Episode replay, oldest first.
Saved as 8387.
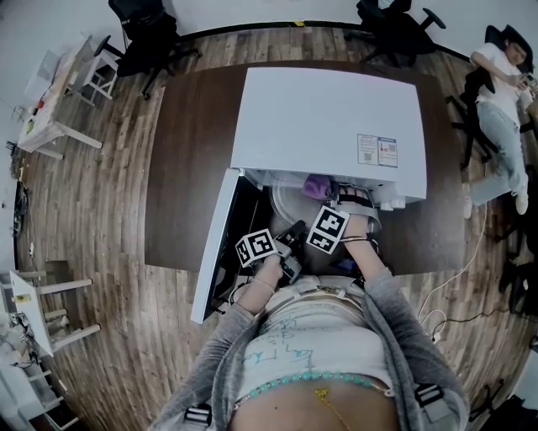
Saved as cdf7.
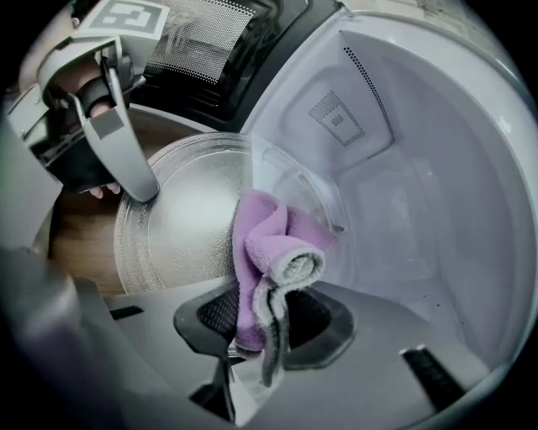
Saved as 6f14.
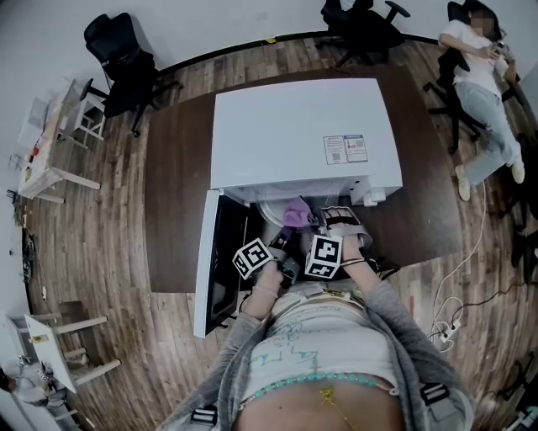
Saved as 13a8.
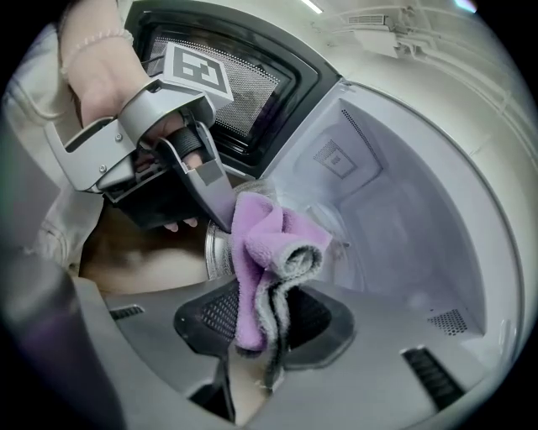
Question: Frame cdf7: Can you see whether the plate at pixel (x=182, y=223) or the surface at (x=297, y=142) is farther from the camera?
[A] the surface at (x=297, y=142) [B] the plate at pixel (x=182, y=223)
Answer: [A] the surface at (x=297, y=142)

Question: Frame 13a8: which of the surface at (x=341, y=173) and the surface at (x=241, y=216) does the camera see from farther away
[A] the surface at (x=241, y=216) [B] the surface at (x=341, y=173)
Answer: [B] the surface at (x=341, y=173)

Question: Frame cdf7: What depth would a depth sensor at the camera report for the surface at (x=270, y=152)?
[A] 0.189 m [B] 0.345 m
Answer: [A] 0.189 m

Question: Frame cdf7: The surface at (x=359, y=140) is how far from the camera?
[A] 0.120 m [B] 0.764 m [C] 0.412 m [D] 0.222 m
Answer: [D] 0.222 m

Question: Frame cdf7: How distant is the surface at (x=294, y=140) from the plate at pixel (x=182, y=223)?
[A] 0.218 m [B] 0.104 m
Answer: [A] 0.218 m

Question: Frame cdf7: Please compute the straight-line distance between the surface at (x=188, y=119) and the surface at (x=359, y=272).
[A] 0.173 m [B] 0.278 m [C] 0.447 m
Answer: [C] 0.447 m

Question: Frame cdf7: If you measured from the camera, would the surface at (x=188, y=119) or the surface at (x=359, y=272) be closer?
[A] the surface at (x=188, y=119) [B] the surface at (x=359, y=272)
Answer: [A] the surface at (x=188, y=119)

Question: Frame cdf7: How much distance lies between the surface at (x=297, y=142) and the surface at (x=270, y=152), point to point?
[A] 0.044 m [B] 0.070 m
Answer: [B] 0.070 m

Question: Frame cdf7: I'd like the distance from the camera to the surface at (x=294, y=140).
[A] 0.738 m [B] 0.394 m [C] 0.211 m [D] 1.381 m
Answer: [C] 0.211 m

